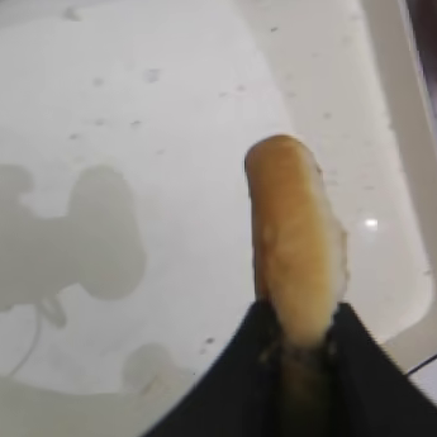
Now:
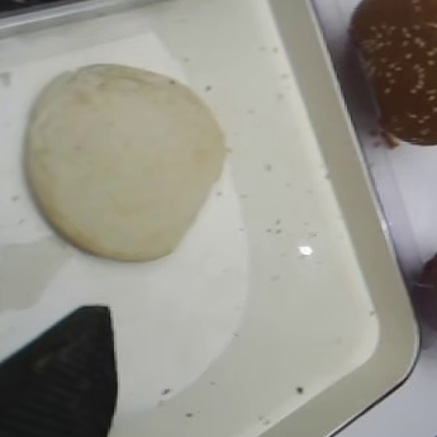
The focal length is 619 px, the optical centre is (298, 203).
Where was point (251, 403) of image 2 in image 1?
hidden
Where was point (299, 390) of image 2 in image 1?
hidden
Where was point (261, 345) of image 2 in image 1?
hidden
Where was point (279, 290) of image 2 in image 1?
hidden
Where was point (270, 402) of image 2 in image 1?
hidden
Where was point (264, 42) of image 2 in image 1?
out of view
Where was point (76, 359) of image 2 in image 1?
on the gripper
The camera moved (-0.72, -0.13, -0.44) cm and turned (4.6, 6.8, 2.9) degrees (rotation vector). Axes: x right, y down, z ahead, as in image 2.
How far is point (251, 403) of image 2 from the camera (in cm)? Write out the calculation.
Same point in image 1: hidden, so can't triangulate
Estimated depth ≈ 32.0 cm
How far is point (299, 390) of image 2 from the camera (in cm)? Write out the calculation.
Same point in image 1: hidden, so can't triangulate
Estimated depth ≈ 33.6 cm
